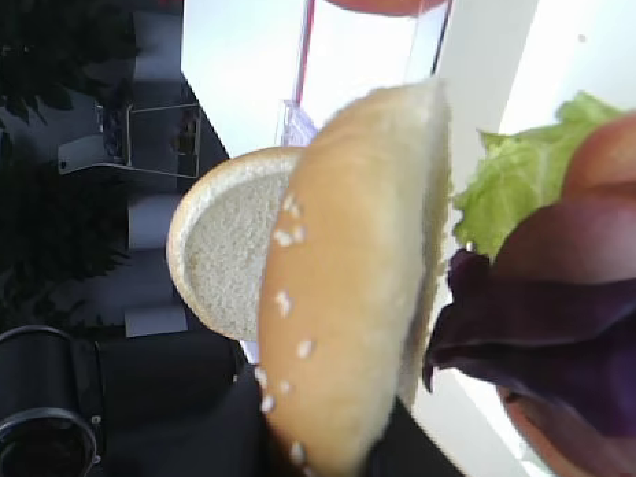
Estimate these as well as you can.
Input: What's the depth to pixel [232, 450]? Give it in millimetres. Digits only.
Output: 88
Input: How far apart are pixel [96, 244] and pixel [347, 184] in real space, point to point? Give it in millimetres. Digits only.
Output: 3700
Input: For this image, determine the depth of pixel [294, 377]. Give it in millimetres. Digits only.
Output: 85
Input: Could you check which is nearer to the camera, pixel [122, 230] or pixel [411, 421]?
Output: pixel [411, 421]
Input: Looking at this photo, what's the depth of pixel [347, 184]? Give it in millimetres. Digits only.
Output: 86
